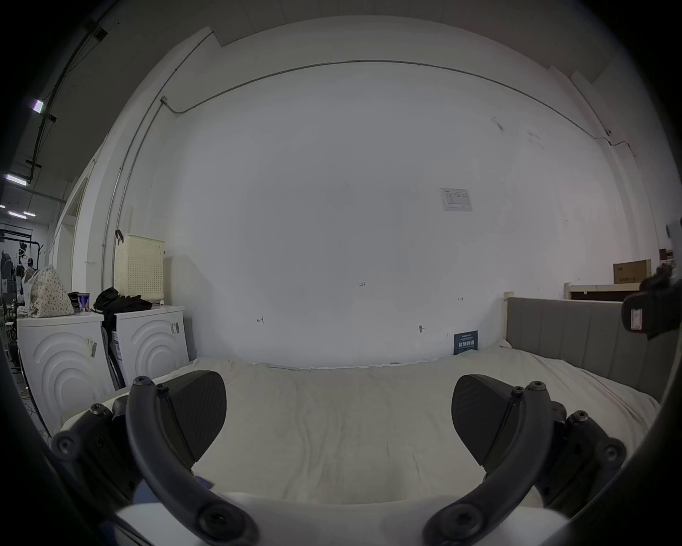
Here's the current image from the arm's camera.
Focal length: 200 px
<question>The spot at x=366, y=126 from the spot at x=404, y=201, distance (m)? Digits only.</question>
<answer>0.657</answer>
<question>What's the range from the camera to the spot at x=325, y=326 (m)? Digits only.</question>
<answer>1.154</answer>
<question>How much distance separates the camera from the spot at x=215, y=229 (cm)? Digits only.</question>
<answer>126.1</answer>
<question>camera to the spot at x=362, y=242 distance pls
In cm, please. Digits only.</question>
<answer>117.0</answer>
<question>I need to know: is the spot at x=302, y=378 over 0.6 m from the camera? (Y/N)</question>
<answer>Y</answer>
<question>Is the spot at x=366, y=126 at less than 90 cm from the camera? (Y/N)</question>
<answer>N</answer>
